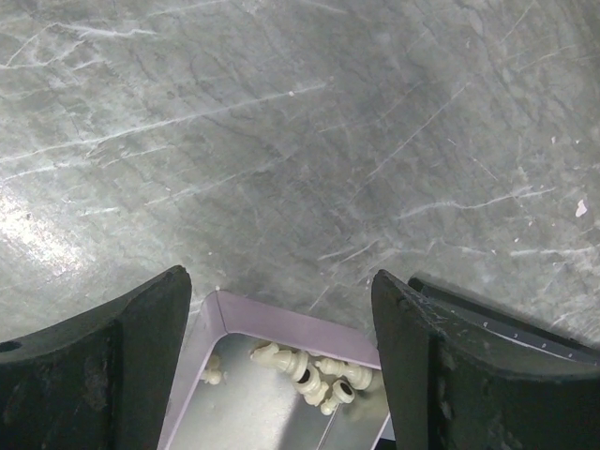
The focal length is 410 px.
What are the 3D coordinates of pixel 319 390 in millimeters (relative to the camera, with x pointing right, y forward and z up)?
(12, 254, -104)

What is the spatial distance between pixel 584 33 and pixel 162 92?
278mm

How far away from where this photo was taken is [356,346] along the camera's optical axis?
23.8cm

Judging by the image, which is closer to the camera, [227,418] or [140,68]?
[140,68]

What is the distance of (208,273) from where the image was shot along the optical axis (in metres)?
0.232

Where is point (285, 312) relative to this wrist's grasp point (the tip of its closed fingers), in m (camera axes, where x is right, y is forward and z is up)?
(-0.001, 0.093, -0.034)

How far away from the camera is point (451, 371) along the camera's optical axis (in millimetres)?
73

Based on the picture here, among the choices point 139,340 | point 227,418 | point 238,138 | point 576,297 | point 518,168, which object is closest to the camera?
point 139,340

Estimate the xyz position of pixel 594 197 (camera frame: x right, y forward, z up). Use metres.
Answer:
(0.226, 0.309, 0.021)

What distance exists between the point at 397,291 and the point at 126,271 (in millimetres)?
159

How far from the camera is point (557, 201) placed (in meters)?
0.299

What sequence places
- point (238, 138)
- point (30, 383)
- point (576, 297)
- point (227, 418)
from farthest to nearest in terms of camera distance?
point (576, 297) > point (227, 418) > point (238, 138) > point (30, 383)

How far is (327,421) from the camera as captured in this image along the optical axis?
0.275m

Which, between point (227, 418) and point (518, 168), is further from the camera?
point (518, 168)

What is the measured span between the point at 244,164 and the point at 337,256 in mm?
81

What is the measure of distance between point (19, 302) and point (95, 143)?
91 mm

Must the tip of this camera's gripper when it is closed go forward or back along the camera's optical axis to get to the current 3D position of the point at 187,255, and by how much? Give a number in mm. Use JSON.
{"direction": "forward", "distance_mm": 77}

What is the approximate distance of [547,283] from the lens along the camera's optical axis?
31.4 centimetres

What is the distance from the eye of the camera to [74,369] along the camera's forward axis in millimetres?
72

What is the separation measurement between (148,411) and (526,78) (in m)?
0.289

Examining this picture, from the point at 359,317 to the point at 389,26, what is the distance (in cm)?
17.9

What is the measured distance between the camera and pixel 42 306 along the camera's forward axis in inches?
8.24

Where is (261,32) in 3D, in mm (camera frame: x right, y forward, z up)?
(-20, 212, 101)

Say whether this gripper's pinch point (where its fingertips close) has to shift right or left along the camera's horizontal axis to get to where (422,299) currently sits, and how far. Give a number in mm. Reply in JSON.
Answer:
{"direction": "right", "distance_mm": 41}

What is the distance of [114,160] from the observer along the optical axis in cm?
20.5

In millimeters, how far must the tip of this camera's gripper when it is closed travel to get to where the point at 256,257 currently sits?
91

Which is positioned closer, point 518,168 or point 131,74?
point 131,74
